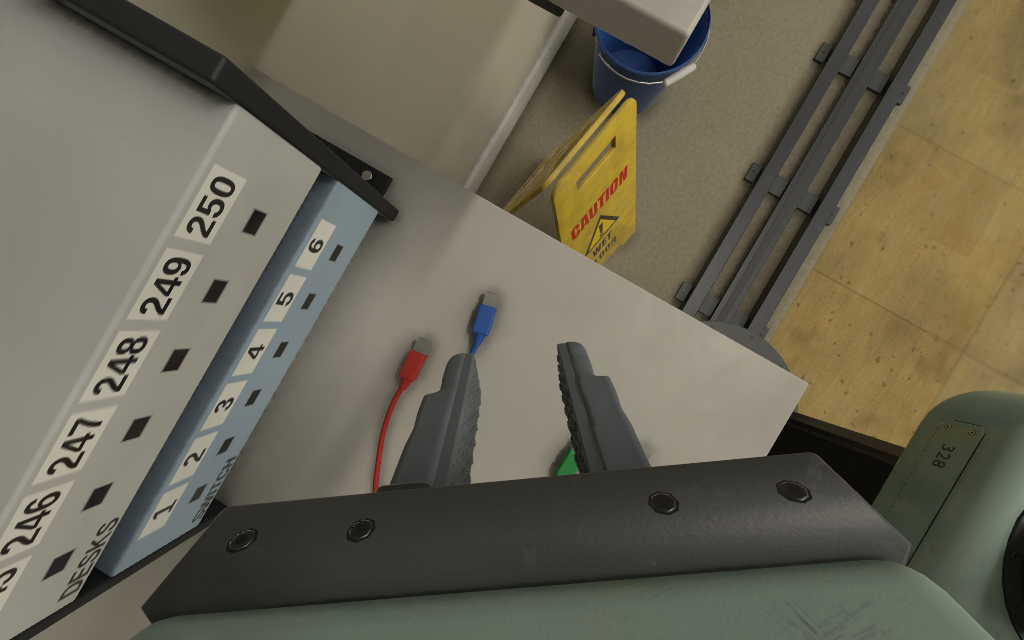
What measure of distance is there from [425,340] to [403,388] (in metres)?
0.046

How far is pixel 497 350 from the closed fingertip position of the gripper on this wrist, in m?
0.196

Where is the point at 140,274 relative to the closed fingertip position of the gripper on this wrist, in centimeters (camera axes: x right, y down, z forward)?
(-16.0, -3.9, 0.7)

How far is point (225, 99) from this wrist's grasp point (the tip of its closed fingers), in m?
0.168

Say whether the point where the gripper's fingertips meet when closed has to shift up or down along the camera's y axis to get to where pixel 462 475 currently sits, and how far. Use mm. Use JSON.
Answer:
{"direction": "down", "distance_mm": 22}

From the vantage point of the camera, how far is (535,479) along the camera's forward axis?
0.073m

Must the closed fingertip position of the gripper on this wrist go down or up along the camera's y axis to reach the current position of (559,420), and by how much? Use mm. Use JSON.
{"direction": "down", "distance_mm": 69}

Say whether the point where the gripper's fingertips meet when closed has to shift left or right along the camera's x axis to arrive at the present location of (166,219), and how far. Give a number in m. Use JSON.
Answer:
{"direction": "left", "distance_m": 0.149}

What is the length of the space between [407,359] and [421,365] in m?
0.013

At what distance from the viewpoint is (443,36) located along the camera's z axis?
2.181 feet

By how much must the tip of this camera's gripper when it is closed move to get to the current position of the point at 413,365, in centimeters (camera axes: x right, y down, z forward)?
(-8.8, 1.9, 18.5)

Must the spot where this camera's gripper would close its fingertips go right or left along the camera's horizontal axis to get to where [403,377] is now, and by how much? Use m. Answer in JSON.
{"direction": "left", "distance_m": 0.097}

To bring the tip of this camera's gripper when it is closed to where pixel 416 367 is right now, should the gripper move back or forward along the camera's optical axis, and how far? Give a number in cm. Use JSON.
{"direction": "forward", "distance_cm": 18.5}

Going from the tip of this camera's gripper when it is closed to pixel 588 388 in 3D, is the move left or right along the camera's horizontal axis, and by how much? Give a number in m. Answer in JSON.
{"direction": "right", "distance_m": 0.021}

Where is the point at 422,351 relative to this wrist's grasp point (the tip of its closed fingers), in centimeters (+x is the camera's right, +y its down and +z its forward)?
(-8.1, 0.7, 18.8)

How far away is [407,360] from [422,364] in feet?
0.044

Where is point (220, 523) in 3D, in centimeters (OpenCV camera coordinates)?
(-5.3, 3.7, 7.2)

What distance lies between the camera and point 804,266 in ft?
3.958

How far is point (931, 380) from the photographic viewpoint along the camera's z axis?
46.76 inches

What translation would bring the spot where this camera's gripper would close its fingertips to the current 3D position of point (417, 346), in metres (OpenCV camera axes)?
(-0.085, 0.003, 0.188)
